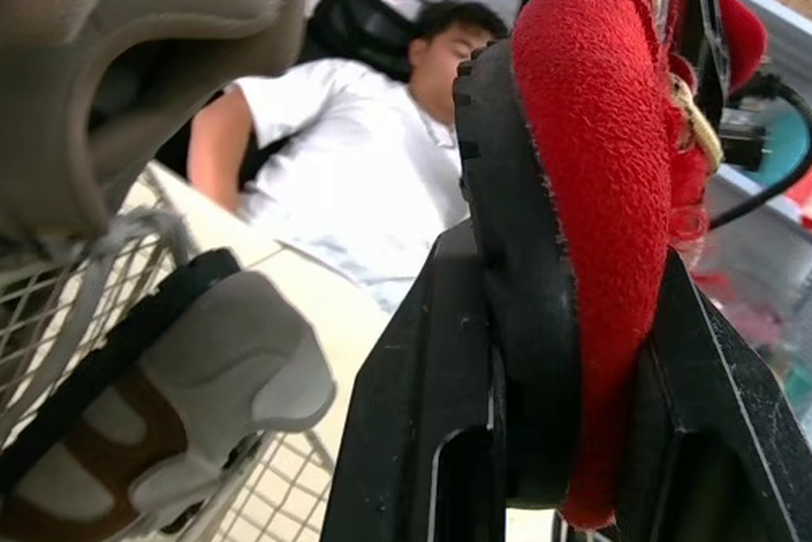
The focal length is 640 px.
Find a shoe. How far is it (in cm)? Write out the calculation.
Position in the image: (238, 369)
Edges: (79, 366), (181, 514)
Size in the image = √((181 − 79)² + (514 − 366)²) = 180 px
Actual size ≈ 5.4 cm
Depth = focal length × actual size / size in the image = 640 × 5.4 / 180 = 19.2 cm
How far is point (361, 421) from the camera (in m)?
0.06
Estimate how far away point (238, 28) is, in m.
0.15
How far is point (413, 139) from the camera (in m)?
1.15
